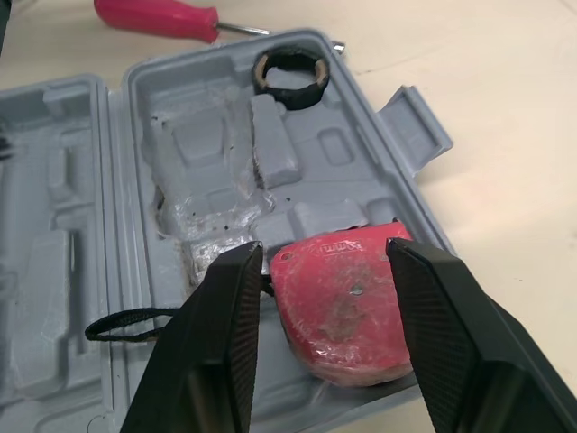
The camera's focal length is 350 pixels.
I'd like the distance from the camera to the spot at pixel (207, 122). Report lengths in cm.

Relative to the camera, the spot at pixel (207, 122) sits at a depth of 19.7 centimetres.

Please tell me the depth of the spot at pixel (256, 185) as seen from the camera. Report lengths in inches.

In this image, the depth of the spot at pixel (256, 185) is roughly 6.9 inches.

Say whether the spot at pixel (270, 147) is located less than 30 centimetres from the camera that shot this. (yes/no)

Yes

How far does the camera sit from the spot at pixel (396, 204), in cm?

The spot at pixel (396, 204) is at a depth of 16.0 centimetres.

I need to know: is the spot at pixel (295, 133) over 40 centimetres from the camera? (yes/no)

No

